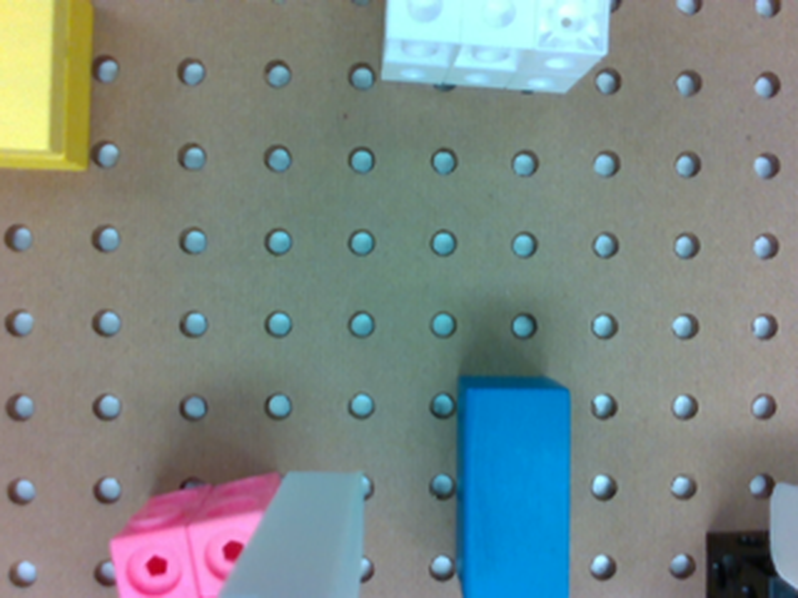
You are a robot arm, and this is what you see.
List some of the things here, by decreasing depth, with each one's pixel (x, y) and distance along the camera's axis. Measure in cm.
1. blue rectangular block: [514, 434]; 20.4 cm
2. yellow block: [46, 46]; 19.5 cm
3. white cube block: [495, 33]; 19.4 cm
4. white cube block: [422, 36]; 19.2 cm
5. pink cube block: [150, 556]; 19.2 cm
6. pink cube block: [220, 529]; 19.1 cm

